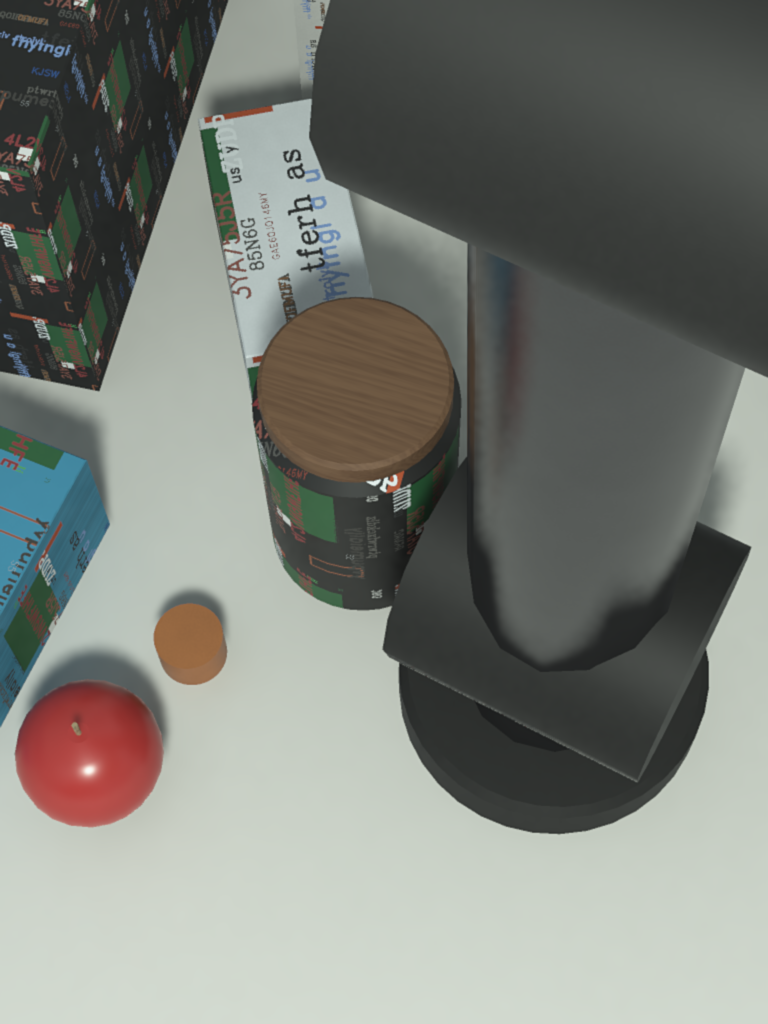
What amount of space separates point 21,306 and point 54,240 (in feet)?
0.22

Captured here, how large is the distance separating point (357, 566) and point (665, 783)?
0.17 m

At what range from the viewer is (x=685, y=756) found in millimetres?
836

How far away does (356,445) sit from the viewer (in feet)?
2.45

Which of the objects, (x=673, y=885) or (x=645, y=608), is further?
(x=673, y=885)

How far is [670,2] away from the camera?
1.185 ft

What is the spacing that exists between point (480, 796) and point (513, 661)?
0.358 ft

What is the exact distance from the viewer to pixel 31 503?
826 mm

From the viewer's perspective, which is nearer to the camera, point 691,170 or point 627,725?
point 691,170

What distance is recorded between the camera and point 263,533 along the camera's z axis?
0.90m

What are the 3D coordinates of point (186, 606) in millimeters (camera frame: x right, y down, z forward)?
(-91, 44, 859)

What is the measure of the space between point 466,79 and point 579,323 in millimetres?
89

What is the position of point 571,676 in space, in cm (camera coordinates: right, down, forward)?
(7.2, 6.3, 71.7)

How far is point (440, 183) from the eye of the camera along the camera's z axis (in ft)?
1.30

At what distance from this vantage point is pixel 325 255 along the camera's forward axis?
0.88 metres

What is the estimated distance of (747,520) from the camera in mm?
898

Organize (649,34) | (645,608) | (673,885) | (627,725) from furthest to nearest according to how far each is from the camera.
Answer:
(673,885) → (627,725) → (645,608) → (649,34)

